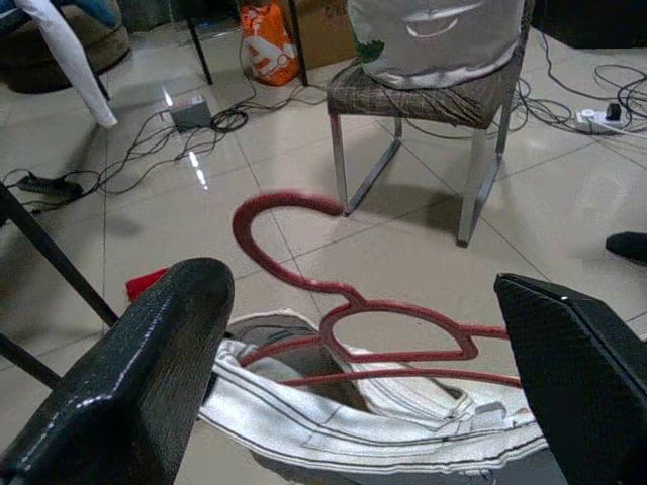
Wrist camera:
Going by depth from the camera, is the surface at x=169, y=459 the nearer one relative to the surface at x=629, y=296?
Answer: Yes.
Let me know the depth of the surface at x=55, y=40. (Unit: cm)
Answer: Around 84.3 cm.
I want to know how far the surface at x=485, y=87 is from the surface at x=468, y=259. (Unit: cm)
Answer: Around 43.5 cm.
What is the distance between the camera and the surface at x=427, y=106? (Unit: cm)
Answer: Around 88.6 cm.
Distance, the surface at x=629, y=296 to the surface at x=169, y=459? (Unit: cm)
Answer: Around 116.5 cm.
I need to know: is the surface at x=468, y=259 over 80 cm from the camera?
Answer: Yes.
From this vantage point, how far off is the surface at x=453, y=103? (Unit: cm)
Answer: Around 86.6 cm.
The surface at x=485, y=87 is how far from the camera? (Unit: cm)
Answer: Around 87.8 cm.
